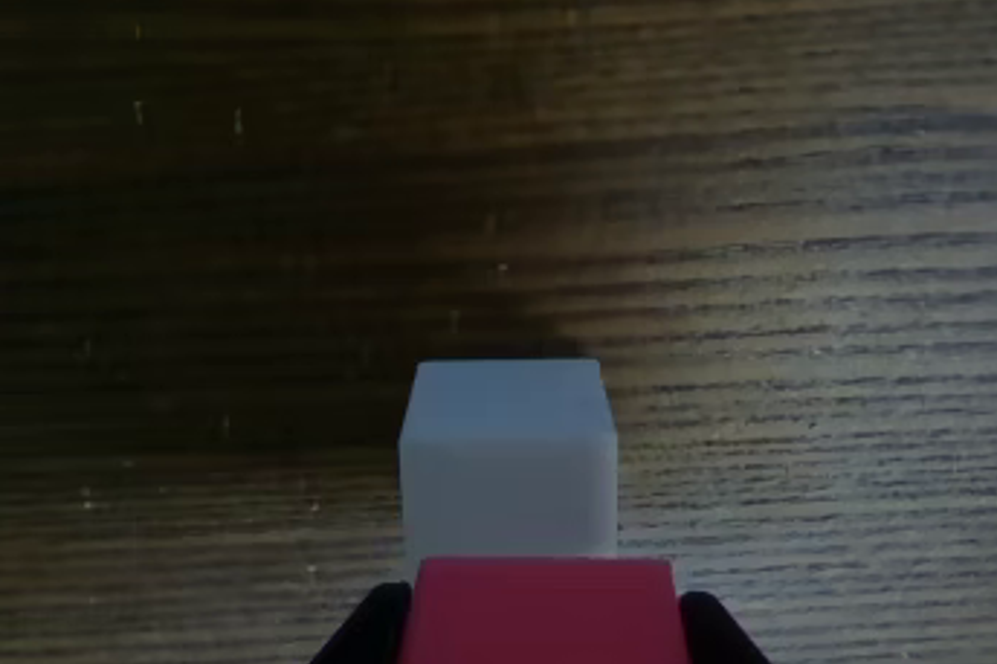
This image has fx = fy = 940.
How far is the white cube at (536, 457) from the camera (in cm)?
11.3
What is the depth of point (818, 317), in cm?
13.5
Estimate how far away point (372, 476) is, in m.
0.140
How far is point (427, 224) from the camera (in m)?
0.130
